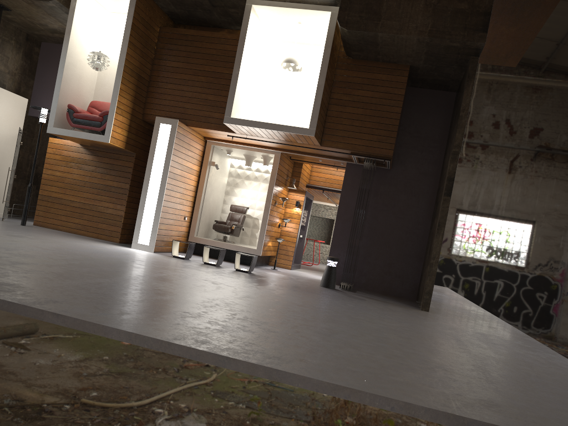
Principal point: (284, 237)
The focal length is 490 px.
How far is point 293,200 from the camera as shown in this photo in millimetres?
14106

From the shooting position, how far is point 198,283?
7464 millimetres

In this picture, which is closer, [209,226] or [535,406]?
[535,406]

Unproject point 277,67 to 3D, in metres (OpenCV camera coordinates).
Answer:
(-0.17, -4.17, 12.05)

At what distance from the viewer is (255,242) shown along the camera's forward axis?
46.7 ft

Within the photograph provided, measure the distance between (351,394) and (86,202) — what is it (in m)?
10.4

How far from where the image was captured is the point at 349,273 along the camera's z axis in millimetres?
10960

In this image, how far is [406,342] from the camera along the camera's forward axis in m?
5.82

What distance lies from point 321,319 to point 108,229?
7502 mm

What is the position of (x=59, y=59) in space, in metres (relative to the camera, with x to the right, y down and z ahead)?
(-6.38, -5.06, 13.94)

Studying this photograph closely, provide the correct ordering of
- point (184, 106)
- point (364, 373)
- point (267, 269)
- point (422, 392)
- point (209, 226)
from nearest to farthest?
1. point (422, 392)
2. point (364, 373)
3. point (184, 106)
4. point (267, 269)
5. point (209, 226)

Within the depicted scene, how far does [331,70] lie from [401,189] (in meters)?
3.32

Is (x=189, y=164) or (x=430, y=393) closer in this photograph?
(x=430, y=393)

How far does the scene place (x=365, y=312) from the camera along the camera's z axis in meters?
7.91

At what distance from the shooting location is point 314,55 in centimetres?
1185

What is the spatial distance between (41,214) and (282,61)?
23.3 ft

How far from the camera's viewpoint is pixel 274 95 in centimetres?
1204

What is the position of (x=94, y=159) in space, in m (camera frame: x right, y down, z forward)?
(-4.68, -1.93, 12.15)

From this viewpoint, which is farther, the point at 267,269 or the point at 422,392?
the point at 267,269

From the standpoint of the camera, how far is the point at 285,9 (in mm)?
10362

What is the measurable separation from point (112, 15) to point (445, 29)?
26.5ft

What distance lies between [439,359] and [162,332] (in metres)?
2.90

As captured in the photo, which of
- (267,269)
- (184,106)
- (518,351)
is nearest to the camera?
(518,351)
